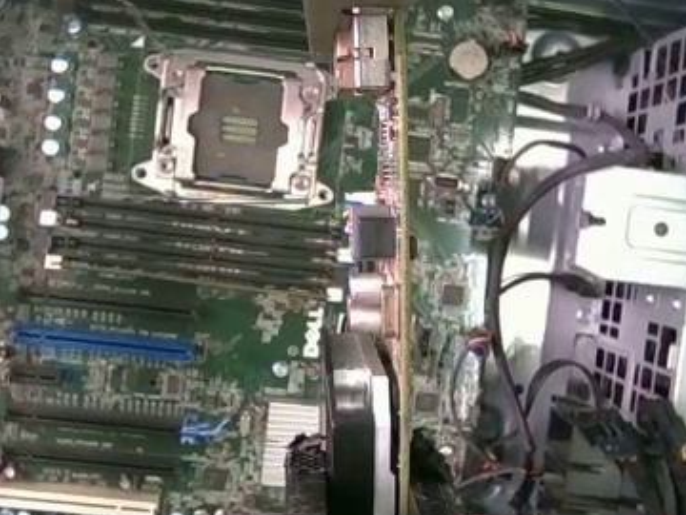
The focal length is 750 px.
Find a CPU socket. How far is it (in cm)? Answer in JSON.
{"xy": [241, 119], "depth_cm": 38.4}
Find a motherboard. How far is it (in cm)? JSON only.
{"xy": [143, 176], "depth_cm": 38.2}
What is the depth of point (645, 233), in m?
0.321
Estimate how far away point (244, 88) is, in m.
0.384
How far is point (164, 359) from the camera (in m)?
0.388
